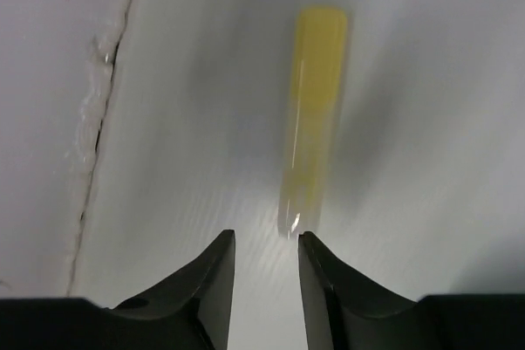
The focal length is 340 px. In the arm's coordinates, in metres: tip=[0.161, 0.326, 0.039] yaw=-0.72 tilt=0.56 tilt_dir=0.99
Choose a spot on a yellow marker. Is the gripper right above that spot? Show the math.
Yellow marker: pixel (319, 50)
Spot straight below the gripper: (274, 200)
Error right in the picture ≈ 0.023 m
Error up in the picture ≈ 0.080 m
Picture right, in the arm's axes = (cos(yaw), sin(yaw)) = (cos(-0.72), sin(-0.72)) = (0.752, -0.659)
Picture up, in the arm's axes = (-sin(yaw), cos(yaw)) = (0.659, 0.752)
Move = error right × picture right + error up × picture up = 0.023 × (0.752, -0.659) + 0.080 × (0.659, 0.752) = (0.070, 0.045) m
New position = tip + move = (0.161, 0.326) + (0.070, 0.045) = (0.231, 0.371) m
Length of the move = √(0.070² + 0.045²) = 0.083 m
Lined up (within 0.02 m)? 0.083 ≥ 0.02, so no
